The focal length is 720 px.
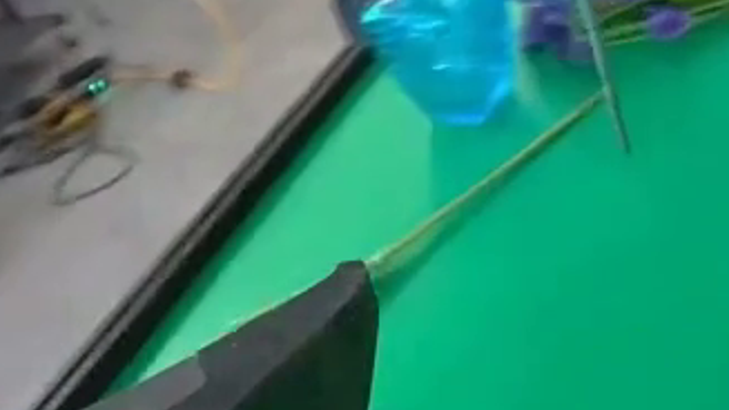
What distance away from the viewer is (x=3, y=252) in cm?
232.2

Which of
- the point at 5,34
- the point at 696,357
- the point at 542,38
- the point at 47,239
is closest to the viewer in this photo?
the point at 696,357

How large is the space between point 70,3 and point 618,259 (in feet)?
12.31

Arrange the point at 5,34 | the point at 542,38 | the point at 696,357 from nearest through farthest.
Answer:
1. the point at 696,357
2. the point at 542,38
3. the point at 5,34

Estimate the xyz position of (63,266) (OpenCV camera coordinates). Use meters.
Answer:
(-0.790, 0.161, 2.150)

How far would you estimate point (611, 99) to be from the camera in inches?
16.88

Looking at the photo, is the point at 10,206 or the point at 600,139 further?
the point at 10,206

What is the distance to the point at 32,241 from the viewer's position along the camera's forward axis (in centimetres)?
230.3

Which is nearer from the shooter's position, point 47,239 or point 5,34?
point 47,239

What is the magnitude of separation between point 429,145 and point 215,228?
0.14 metres

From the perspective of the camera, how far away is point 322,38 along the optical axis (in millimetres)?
2527

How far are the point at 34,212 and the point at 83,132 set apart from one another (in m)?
0.38

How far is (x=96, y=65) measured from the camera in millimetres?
3032

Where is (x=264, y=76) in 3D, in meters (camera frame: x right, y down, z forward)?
(-0.317, -0.427, 2.488)

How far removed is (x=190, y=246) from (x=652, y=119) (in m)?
0.29

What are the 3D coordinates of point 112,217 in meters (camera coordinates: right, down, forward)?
(-0.694, 0.031, 2.232)

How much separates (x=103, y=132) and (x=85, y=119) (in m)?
0.15

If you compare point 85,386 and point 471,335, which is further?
point 85,386

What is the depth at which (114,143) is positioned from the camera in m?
2.56

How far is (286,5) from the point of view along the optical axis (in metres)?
2.83

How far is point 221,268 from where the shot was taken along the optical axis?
0.47m

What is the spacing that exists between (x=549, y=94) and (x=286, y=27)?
7.649 ft

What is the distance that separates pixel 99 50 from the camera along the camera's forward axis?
3171 mm
